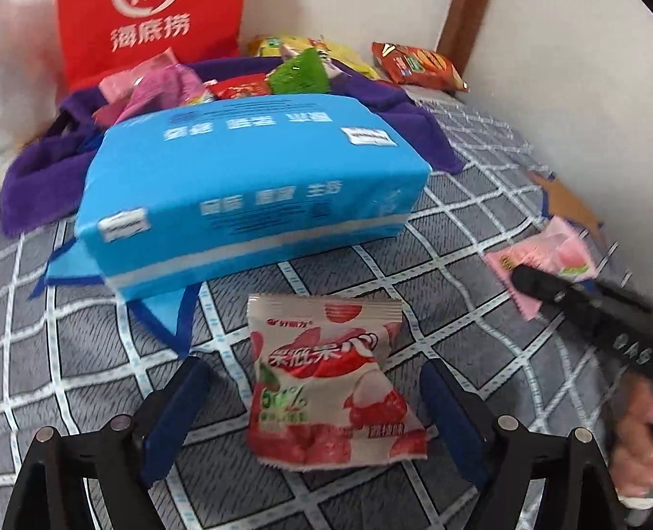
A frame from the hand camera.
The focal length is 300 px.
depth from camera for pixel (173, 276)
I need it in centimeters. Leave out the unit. 12.0
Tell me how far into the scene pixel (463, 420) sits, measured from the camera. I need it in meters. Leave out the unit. 0.074
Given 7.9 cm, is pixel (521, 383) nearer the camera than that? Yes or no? no
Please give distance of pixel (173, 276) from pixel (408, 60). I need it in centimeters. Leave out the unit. 52.3
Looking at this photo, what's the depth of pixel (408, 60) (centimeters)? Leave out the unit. 42.5
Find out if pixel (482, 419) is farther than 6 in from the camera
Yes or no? no
